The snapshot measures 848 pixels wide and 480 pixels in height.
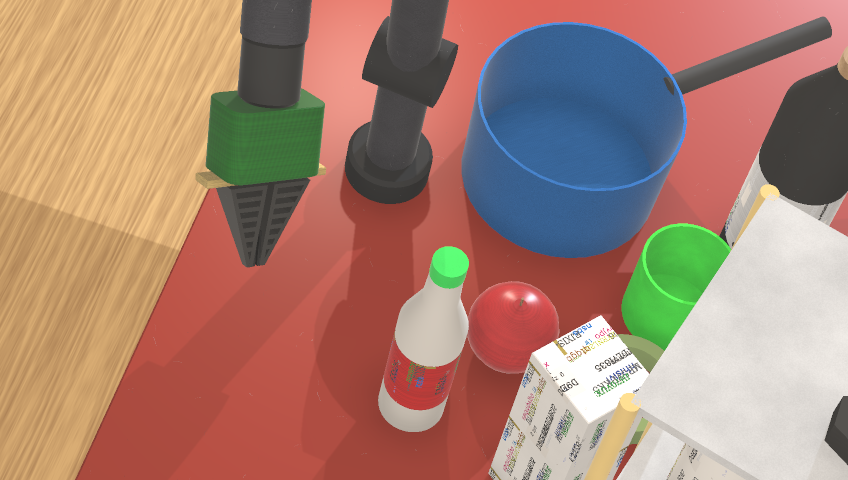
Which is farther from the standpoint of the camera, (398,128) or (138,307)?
(138,307)

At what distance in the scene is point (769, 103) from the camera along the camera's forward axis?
6.837ft

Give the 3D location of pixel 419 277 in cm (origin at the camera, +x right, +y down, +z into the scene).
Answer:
(-0.4, 3.5, 190.1)

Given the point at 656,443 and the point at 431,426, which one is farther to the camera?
the point at 431,426

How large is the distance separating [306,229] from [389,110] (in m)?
0.147

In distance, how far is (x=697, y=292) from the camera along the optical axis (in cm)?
193.2

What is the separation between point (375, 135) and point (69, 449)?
1084mm

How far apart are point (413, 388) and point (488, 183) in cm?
25.2

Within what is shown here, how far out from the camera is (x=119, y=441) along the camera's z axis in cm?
176.0

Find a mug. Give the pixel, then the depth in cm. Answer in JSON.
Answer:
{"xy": [677, 274], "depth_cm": 193.6}

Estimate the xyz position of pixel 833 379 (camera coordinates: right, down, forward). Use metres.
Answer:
(0.214, 0.073, 1.059)

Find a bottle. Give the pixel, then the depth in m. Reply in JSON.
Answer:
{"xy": [426, 346], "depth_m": 1.691}

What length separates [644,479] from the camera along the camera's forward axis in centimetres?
127.5

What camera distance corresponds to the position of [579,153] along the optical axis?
6.582 ft

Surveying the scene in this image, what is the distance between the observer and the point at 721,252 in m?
1.875

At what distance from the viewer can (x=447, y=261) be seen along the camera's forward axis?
1.634 m

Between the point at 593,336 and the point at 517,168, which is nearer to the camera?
the point at 593,336

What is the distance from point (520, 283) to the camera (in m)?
1.830

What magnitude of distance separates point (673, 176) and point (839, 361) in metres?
0.955
